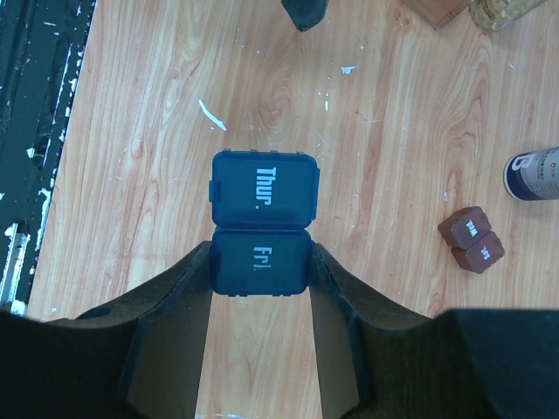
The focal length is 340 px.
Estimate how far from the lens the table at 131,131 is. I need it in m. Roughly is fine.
Maybe 0.28m.
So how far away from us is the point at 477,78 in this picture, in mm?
Somewhere near 354mm.
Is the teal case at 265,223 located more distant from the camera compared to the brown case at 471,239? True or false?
False
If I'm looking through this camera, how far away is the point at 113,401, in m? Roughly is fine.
Around 0.06m.
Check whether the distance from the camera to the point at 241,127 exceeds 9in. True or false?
True
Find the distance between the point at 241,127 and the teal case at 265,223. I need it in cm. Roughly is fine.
19cm or so.
